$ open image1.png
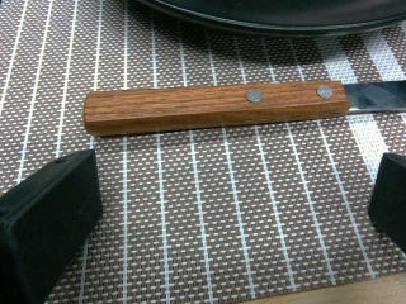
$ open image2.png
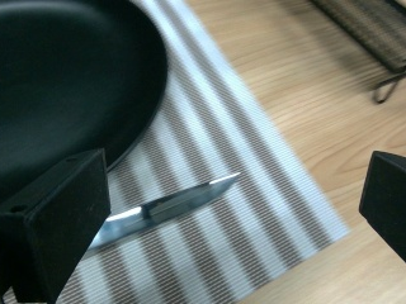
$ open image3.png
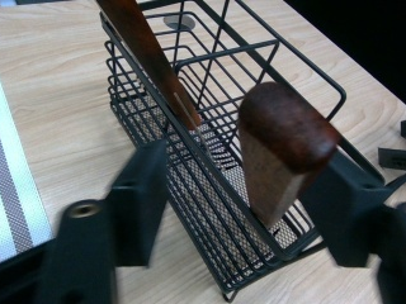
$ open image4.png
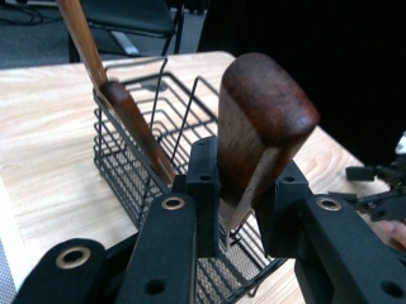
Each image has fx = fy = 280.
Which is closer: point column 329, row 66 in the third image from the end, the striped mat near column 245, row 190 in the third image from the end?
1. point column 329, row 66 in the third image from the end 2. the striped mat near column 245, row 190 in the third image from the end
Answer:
2
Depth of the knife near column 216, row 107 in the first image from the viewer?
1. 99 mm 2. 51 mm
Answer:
1
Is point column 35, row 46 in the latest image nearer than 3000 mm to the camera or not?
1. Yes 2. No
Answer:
1
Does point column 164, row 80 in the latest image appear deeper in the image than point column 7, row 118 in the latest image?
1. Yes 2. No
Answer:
1
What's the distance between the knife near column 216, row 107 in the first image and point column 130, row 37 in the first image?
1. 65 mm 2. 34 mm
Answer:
1
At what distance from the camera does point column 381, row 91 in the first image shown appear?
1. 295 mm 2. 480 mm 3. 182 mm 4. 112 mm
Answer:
4
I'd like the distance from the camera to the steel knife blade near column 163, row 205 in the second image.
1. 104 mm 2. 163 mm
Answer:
2
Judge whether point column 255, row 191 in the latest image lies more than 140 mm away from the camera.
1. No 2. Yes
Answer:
1
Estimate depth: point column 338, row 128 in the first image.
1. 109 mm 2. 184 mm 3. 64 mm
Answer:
1
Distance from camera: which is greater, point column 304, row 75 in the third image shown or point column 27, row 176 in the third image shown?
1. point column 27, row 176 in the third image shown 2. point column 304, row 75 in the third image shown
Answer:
2
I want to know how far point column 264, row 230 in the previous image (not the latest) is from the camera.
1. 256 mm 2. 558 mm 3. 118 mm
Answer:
3
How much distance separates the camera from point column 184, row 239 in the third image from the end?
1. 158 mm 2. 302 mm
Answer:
1
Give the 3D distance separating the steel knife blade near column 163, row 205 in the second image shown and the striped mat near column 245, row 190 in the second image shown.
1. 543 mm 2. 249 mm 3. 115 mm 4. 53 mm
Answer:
4
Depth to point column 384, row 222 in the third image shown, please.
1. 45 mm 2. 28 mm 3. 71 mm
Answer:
3
